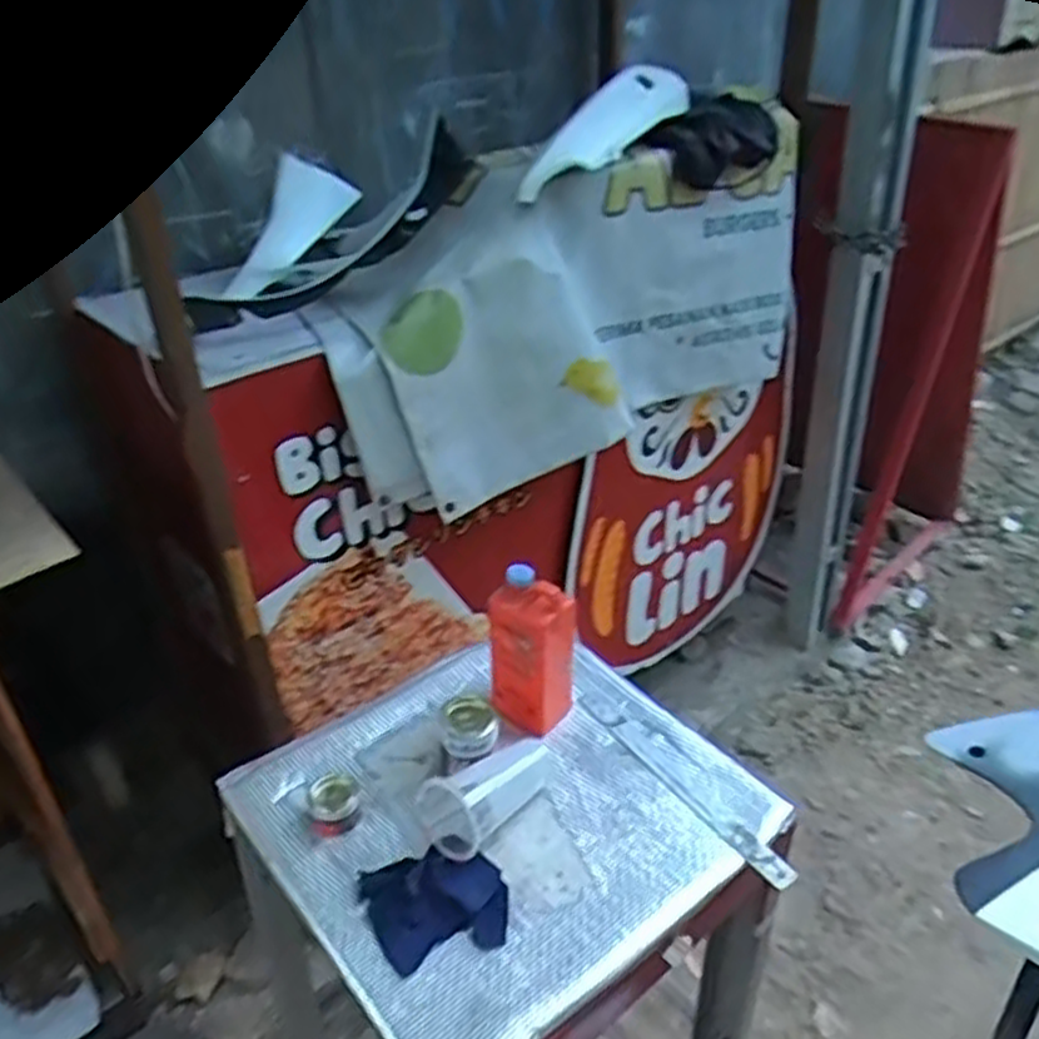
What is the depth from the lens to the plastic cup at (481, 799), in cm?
102.7
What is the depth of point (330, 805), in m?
1.018
